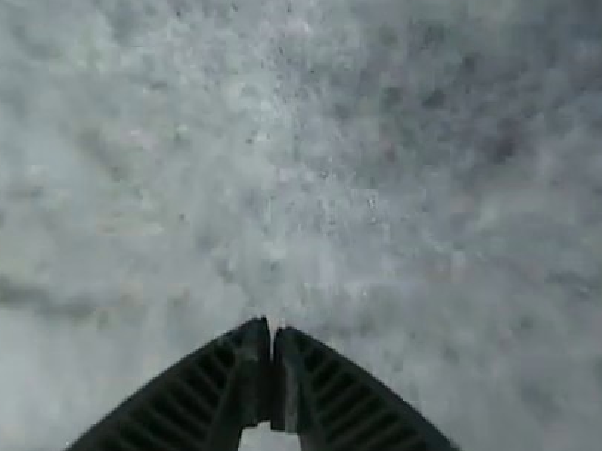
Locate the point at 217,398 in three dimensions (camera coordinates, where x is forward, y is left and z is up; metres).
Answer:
(0.107, 0.013, -0.028)

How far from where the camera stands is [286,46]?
0.539 feet

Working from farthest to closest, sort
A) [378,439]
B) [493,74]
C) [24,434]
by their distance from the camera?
[24,434], [493,74], [378,439]

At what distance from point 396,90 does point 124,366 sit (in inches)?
4.03

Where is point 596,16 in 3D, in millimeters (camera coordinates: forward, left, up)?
(156, -70, 49)

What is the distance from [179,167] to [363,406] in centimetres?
9.0

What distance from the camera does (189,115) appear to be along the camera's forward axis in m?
0.169

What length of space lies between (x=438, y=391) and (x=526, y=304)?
0.032 meters

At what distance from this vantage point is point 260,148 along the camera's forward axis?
0.169m

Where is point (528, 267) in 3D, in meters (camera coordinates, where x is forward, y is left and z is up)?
(0.167, -0.058, -0.011)

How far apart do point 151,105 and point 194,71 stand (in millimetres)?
14

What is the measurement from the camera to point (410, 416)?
102mm

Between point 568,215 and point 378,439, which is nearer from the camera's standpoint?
point 378,439

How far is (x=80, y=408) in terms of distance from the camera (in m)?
0.184

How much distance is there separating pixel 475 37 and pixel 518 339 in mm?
77

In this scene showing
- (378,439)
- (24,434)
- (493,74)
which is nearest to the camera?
(378,439)

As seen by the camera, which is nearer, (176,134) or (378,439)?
(378,439)

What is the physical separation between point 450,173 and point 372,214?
2.2 cm

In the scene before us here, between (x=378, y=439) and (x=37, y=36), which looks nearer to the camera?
(x=378, y=439)

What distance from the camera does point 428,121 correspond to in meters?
0.164

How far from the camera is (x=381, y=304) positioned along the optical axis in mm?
172

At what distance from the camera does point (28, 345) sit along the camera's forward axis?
0.183 metres

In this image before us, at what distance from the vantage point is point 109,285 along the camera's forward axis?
17.8 cm
